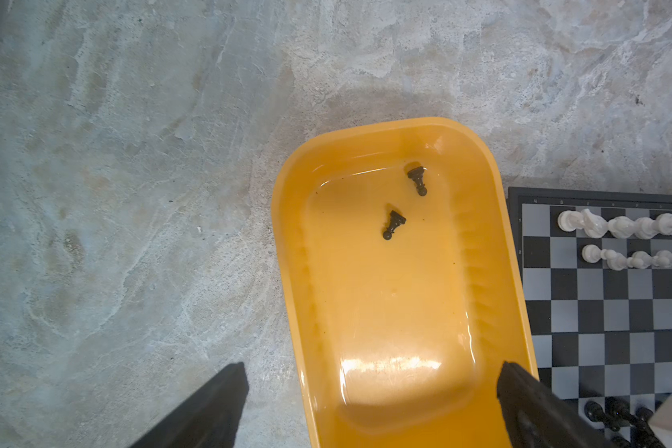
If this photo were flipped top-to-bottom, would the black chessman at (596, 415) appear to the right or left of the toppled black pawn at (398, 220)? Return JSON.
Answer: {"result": "right"}
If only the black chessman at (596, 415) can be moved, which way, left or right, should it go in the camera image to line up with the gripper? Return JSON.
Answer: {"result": "left"}
